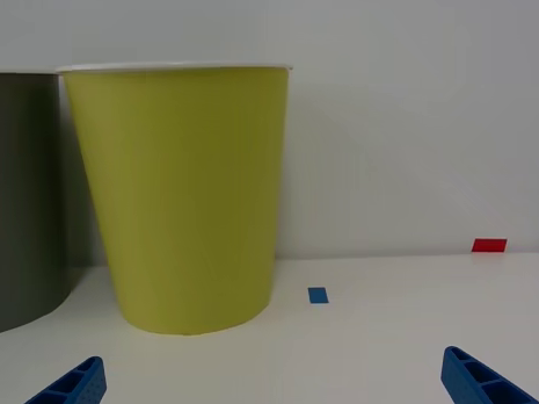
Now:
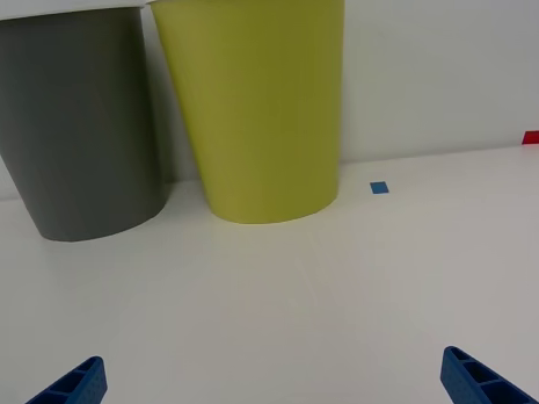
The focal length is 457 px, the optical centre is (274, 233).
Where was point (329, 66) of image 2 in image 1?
[267, 161]
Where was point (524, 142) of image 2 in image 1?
[474, 249]
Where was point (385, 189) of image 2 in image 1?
[324, 299]
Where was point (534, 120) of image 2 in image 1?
[485, 226]
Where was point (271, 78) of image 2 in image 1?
[197, 171]
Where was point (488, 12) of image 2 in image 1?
[440, 115]
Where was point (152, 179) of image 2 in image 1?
[55, 268]
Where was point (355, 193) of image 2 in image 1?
[293, 299]
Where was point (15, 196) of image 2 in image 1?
out of view
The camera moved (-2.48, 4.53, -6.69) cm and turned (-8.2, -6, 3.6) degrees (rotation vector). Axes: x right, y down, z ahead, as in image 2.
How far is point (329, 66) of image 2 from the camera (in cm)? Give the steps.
Match in image 1: (267, 161)
Lens distortion: small
Without the rotation = (267, 161) rotated by (8.2, 6, -3.6) degrees = (309, 91)
Parallax in y = 91 - 66 = 25 px
Pixels from centre = 91 - 233 = -142 px
Depth = (focal length × move down - pixels from centre × move ahead) / parallax = (457 × 4.53 - (-142) × (-6.69)) / 25 = (2070.21 - 949.98) / 25 = 1120.23 / 25 = 44.8 cm
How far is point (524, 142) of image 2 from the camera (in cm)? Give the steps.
Match in image 1: (474, 249)
Lens distortion: small
Without the rotation = (474, 249) rotated by (8.2, 6, -3.6) degrees = (534, 167)
Parallax in y = 167 - 142 = 25 px
Pixels from centre = 167 - 233 = -66 px
Depth = (focal length × move down - pixels from centre × move ahead) / parallax = (457 × 4.53 - (-66) × (-6.69)) / 25 = (2070.21 - 441.54) / 25 = 1628.67 / 25 = 65.1 cm
